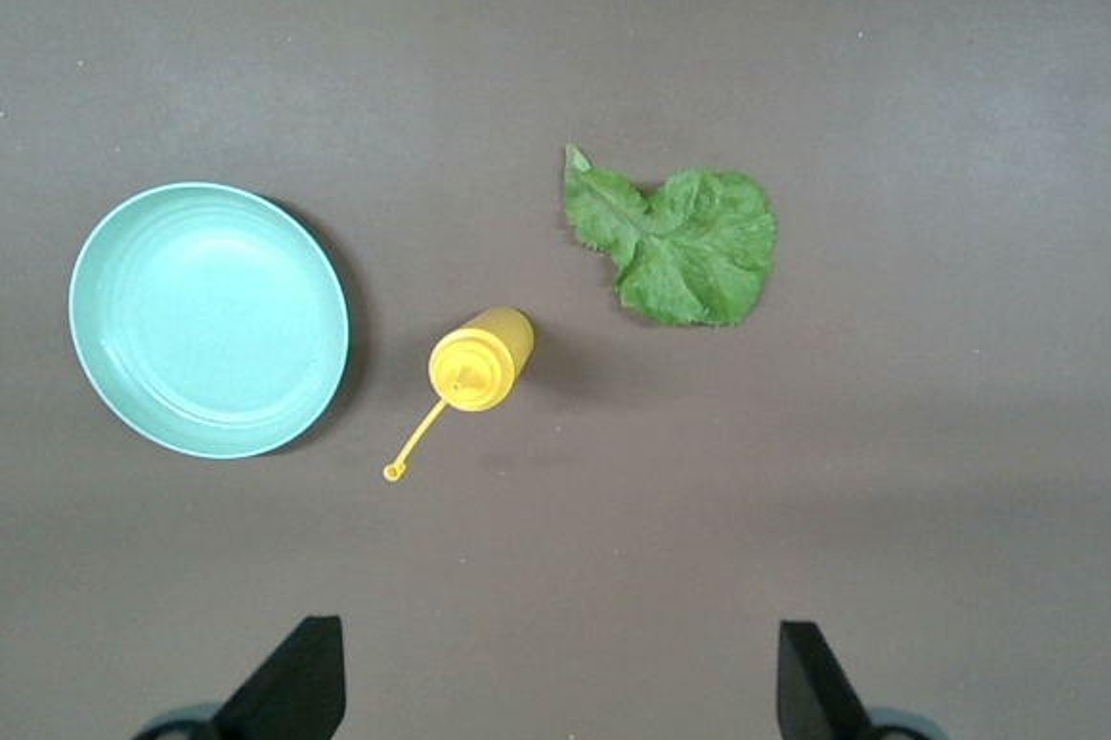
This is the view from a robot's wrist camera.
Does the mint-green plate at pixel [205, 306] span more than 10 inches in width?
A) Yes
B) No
B) No
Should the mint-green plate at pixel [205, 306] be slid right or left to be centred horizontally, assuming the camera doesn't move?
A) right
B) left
A) right
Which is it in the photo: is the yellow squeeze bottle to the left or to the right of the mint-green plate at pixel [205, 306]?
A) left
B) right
B) right
